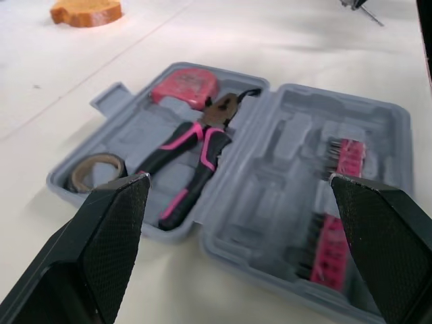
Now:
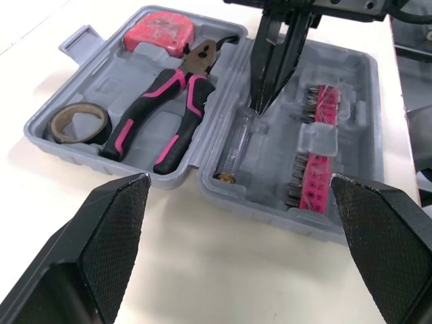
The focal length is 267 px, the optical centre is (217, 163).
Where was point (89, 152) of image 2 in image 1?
hidden
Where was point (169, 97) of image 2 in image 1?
[186, 149]
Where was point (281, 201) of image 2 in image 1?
[291, 269]
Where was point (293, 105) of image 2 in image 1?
[314, 159]
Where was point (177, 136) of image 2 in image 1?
[185, 190]
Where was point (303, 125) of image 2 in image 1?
[322, 182]
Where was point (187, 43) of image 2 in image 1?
[209, 97]
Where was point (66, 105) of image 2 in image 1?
[89, 155]
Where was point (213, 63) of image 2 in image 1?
[232, 116]
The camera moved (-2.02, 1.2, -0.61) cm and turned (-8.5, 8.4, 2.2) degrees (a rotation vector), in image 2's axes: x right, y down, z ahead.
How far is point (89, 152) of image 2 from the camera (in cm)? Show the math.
In image 1: hidden, so can't triangulate
Estimated depth ~ 18.0 cm
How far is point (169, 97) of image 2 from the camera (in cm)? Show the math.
In image 1: (186, 149)
Lens distortion: small
With the camera's turn undone = (186, 149) rotated by (8.5, -8.4, -2.2) degrees = (143, 110)
Disparity in x = 143 - 169 = -26 px
Pixels from centre = 143 - 217 = -74 px
Depth = (focal length * move right - pixels from centre * move ahead) / disparity = (267 * (-2.02) - (-74) * (-0.61)) / (-26) = (-539.34 - 45.14) / (-26) = -584.48 / (-26) = 22.5 cm
